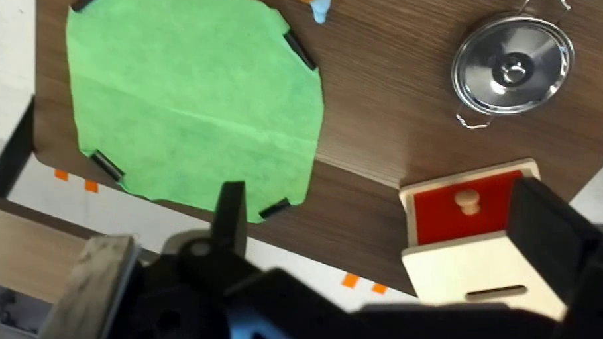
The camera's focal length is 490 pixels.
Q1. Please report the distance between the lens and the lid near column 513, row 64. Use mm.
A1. About 442 millimeters.

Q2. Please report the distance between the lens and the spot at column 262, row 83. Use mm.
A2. About 525 millimeters.

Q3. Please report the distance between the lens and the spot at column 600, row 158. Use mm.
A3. About 513 millimeters.

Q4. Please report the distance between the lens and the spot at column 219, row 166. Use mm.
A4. About 608 millimeters.

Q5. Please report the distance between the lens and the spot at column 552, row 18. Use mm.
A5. About 436 millimeters.

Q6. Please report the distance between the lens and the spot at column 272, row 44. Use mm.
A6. About 495 millimeters.

